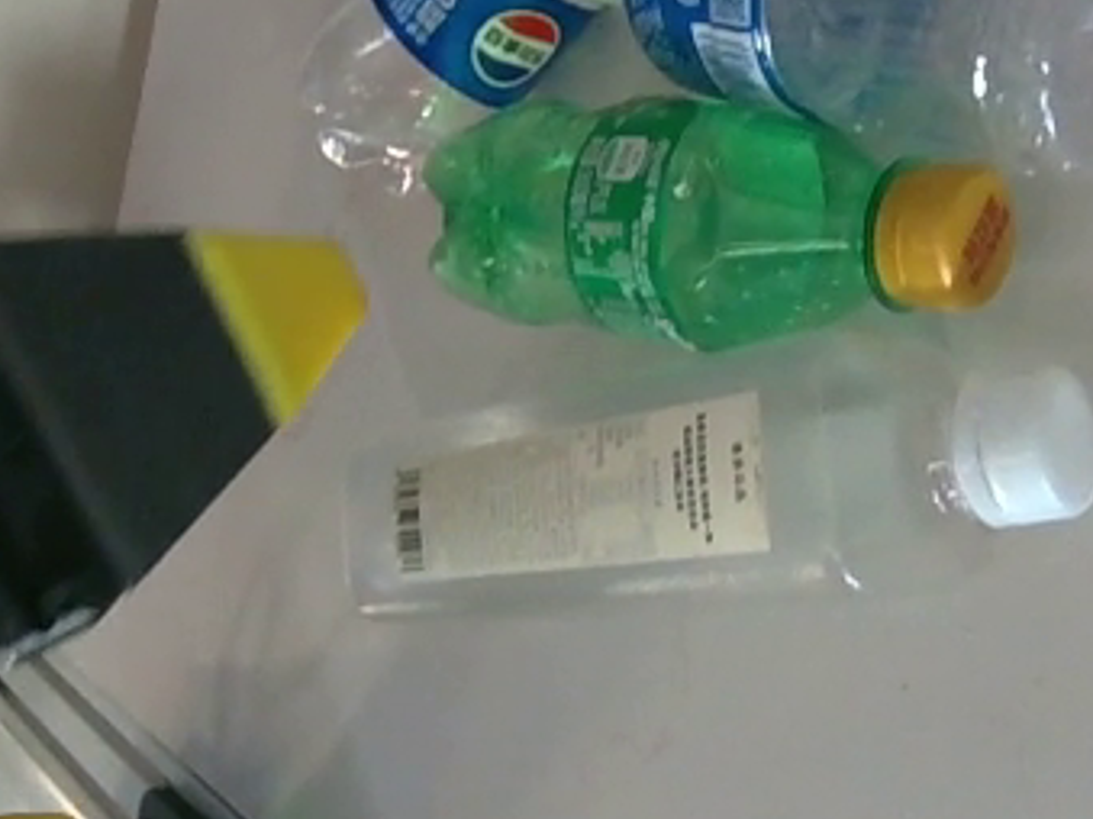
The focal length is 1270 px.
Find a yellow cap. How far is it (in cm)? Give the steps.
Position in the image: (946, 233)
Opposite edges: (872, 236), (1014, 236)
Size in pixels = 1014 − 872 = 142 px
Real size ≈ 3.0 cm
Depth = focal length × real size / size in pixels = 1270 × 3.0 / 142 = 26.8 cm
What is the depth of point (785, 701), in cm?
31.6
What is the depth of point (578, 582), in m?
0.301
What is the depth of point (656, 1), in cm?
28.9
